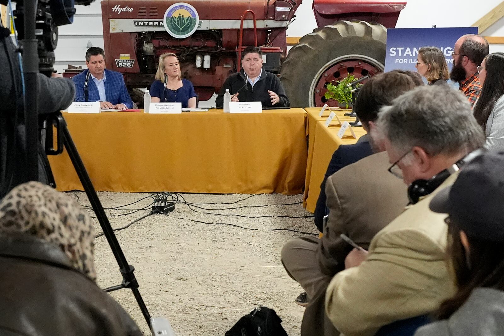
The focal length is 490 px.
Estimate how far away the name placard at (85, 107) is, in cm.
372.5
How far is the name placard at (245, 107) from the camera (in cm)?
373.6
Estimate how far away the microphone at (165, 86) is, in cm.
425.0
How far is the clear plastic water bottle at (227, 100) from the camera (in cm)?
374.6
